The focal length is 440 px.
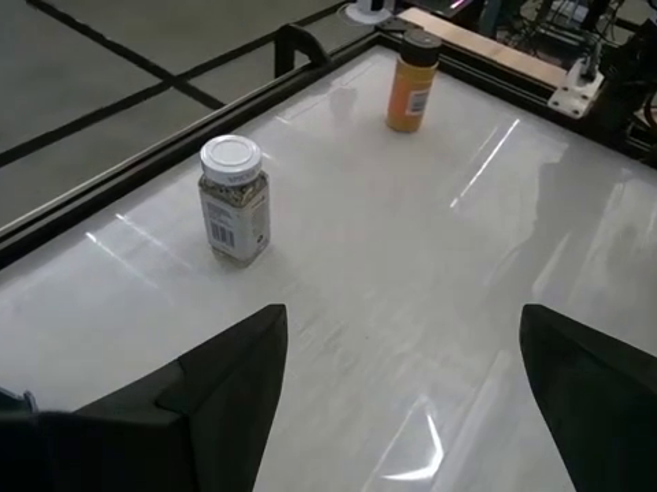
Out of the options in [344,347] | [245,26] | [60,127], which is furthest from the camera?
[245,26]

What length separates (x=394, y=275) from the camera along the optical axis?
1.353ft

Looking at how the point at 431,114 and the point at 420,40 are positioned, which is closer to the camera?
the point at 420,40

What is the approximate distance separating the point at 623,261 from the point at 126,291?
0.49 meters

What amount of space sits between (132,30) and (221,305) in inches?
103.93

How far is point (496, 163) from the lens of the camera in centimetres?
53.7

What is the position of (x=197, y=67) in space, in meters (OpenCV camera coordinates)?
(-0.655, -0.906, 2.314)

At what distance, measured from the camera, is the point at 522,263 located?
433 millimetres

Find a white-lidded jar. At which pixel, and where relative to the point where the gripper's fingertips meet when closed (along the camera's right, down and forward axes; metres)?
[232, 198], offset (-0.092, -0.056, 0.235)

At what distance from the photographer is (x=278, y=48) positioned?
659mm

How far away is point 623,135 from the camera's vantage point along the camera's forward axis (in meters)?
0.57

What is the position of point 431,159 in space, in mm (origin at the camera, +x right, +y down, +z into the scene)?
(127, -106, 532)

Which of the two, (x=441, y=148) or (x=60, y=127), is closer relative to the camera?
(x=441, y=148)

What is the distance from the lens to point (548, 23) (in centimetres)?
230.9

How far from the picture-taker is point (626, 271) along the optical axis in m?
0.44

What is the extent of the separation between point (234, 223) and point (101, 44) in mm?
2498

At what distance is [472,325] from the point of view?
0.38 metres

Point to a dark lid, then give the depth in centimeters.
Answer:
[420,48], 48.4 centimeters
